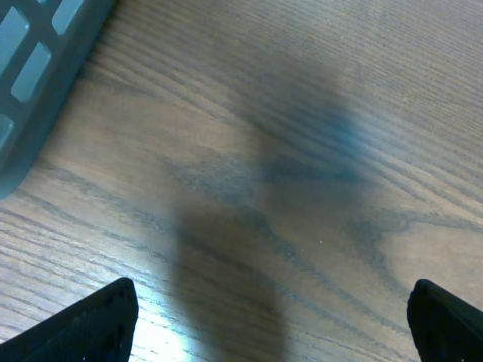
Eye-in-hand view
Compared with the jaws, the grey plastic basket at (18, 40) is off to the left.
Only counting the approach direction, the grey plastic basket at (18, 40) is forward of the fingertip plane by 7.2 centimeters.
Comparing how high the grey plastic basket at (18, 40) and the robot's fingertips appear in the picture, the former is higher.
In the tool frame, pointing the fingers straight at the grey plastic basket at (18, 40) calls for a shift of 10.1 centimeters left and 6.6 centimeters up.
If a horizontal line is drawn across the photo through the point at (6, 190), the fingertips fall below it.
